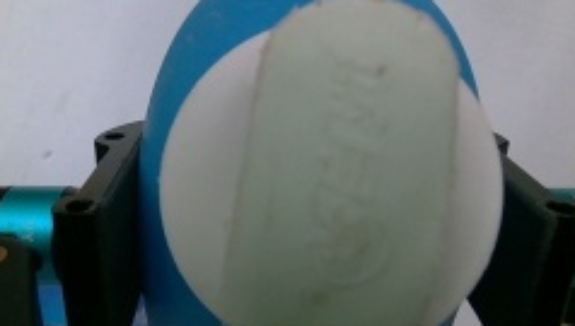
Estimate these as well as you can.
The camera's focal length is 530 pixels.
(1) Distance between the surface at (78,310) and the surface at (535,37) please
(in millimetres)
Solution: ~412 mm
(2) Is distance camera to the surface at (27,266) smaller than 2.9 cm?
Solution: no
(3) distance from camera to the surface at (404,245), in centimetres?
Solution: ~6.4 cm
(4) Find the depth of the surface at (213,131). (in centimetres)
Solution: ~6.8 cm
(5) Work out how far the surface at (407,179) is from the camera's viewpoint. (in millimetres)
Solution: ~63 mm
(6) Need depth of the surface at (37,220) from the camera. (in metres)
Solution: ~0.078 m
